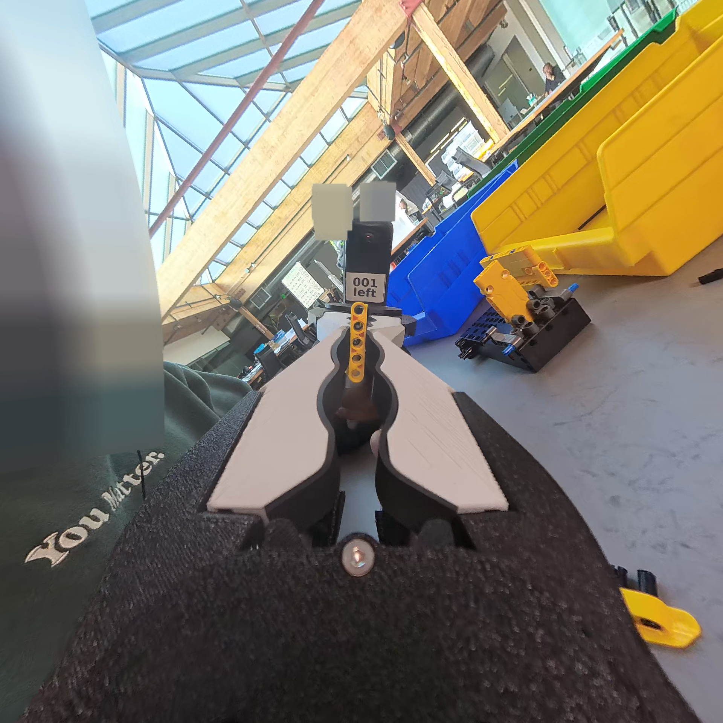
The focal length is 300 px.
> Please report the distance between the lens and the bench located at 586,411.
approximately 0.176 meters
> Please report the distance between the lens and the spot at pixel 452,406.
approximately 0.089 meters
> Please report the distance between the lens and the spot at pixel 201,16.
approximately 4.112 meters
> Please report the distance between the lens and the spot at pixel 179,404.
approximately 0.352 meters
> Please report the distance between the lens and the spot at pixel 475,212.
approximately 0.374 meters
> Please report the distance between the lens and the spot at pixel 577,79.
approximately 2.308 meters
